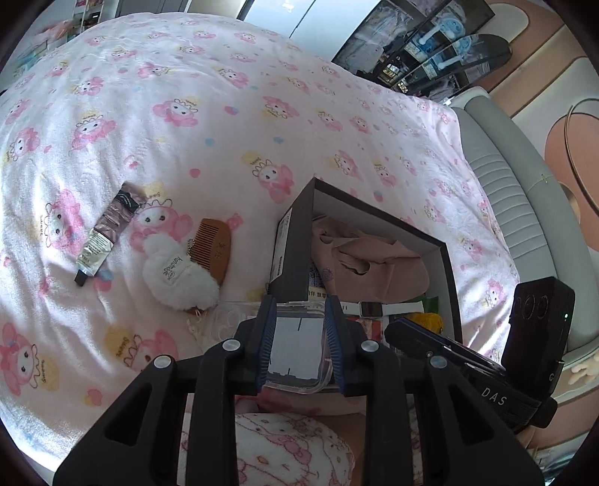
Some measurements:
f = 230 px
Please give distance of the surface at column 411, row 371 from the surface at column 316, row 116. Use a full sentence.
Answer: The segment joining the surface at column 411, row 371 and the surface at column 316, row 116 has a length of 23.0 inches.
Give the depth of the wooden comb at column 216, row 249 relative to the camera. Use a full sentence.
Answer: From the lens, the wooden comb at column 216, row 249 is about 10.6 inches away.
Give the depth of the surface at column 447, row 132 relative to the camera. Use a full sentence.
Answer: The distance between the camera and the surface at column 447, row 132 comes out to 35.8 inches.
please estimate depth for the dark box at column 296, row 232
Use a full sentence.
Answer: Looking through the camera, the dark box at column 296, row 232 is about 10.3 inches away.
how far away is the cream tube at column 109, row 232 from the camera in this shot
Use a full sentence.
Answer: The camera sees the cream tube at column 109, row 232 at a depth of 8.1 inches.
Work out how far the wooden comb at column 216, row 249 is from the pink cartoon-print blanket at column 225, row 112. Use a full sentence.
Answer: The vector from the wooden comb at column 216, row 249 to the pink cartoon-print blanket at column 225, row 112 has a length of 10.8 inches.
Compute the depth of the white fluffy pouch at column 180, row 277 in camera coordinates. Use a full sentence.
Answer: The white fluffy pouch at column 180, row 277 appears at a camera distance of 8.3 inches.
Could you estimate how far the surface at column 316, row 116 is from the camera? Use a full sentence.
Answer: The depth of the surface at column 316, row 116 is 20.5 inches.
